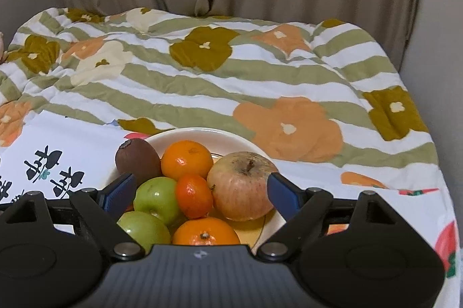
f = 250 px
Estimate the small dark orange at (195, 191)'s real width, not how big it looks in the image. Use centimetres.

~3.1 centimetres

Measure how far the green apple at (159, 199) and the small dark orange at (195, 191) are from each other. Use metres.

~0.038 metres

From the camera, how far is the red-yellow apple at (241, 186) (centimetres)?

~21.5 centimetres

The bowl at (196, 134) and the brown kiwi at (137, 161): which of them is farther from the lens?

the bowl

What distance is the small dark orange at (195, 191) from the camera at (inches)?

~8.3 inches

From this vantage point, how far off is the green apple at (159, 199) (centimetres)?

~22.3 centimetres

